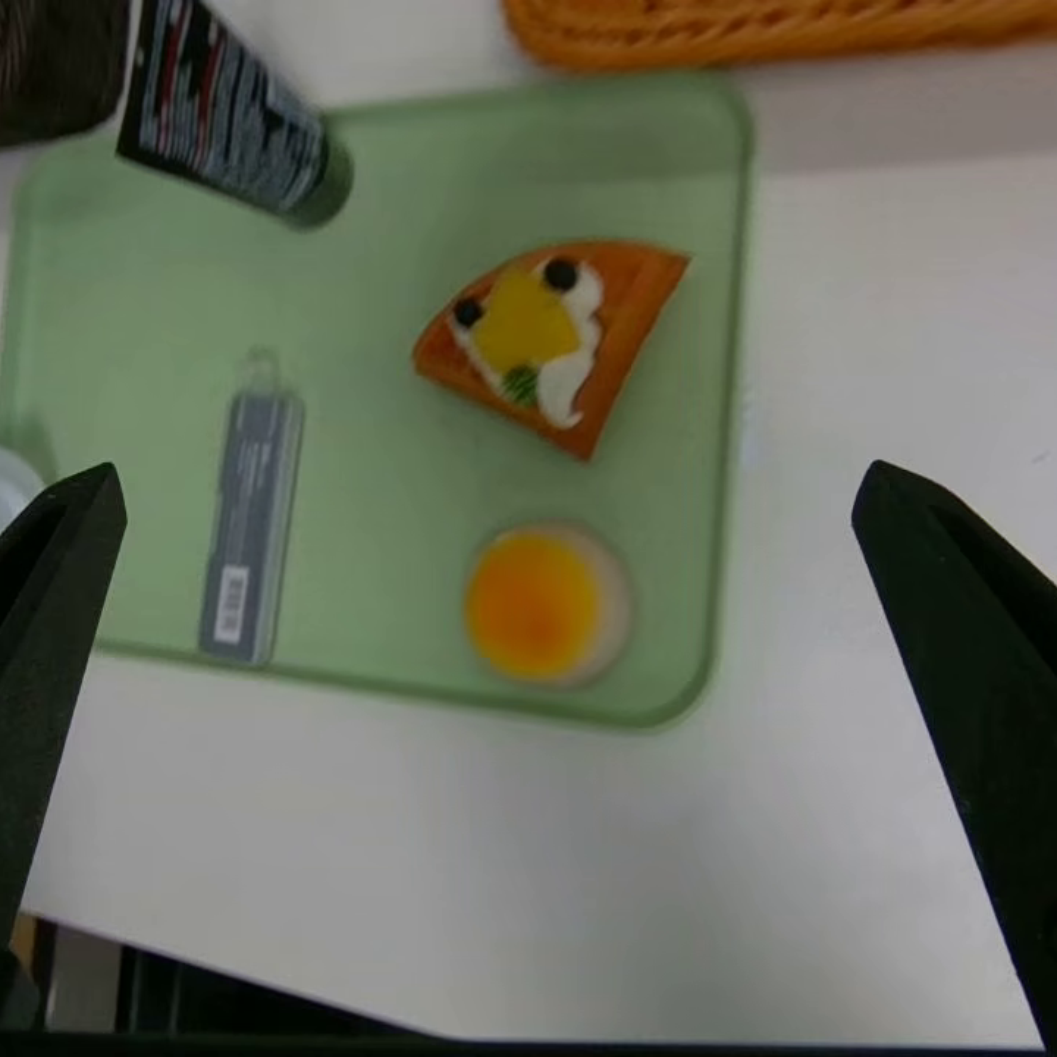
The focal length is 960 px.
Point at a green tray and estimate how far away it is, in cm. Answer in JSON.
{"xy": [165, 281], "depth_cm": 48.6}
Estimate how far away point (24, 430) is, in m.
0.517
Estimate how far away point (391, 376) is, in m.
0.433
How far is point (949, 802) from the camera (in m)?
0.339
